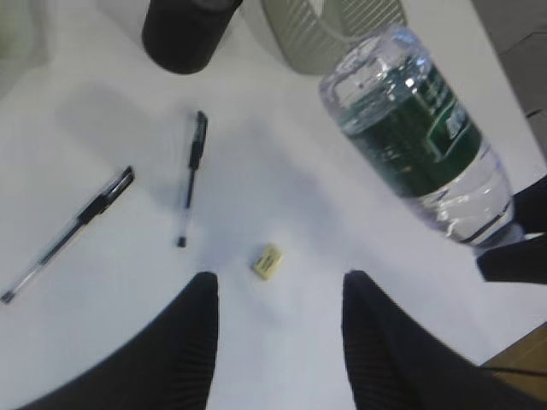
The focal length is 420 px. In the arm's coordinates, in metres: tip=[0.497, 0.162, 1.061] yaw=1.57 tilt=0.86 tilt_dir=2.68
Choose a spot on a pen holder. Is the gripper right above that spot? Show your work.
Pen holder: pixel (183, 30)
Where the gripper would land: (119, 338)
Error right in the picture ~ 0.009 m
Error up in the picture ~ 0.284 m
Picture right, in the arm's axes = (cos(yaw), sin(yaw)) = (cos(1.57), sin(1.57)) = (0.001, 1.000)
Picture up, in the arm's axes = (-sin(yaw), cos(yaw)) = (-1.000, 0.001)
Move = error right * picture right + error up * picture up = 0.009 * (0.001, 1.000) + 0.284 * (-1.000, 0.001) = (-0.284, 0.009) m
Target = tip + move = (0.497, 0.162) + (-0.284, 0.009) = (0.213, 0.171) m
Length of the move = sqrt((-0.284)**2 + 0.009**2) = 0.284 m
Lined up (within 0.02 m)? 0.284 >= 0.02, so no
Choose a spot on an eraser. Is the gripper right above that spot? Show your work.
Eraser: pixel (267, 265)
Where the gripper would land: (119, 338)
Error right in the picture ~ 0.133 m
Error up in the picture ~ 0.075 m
Picture right, in the arm's axes = (cos(yaw), sin(yaw)) = (cos(1.57), sin(1.57)) = (0.001, 1.000)
Picture up, in the arm's axes = (-sin(yaw), cos(yaw)) = (-1.000, 0.001)
Move = error right * picture right + error up * picture up = 0.133 * (0.001, 1.000) + 0.075 * (-1.000, 0.001) = (-0.075, 0.133) m
Target = tip + move = (0.497, 0.162) + (-0.075, 0.133) = (0.422, 0.295) m
Length of the move = sqrt((-0.075)**2 + 0.133**2) = 0.153 m
Lined up (within 0.02 m)? 0.153 >= 0.02, so no
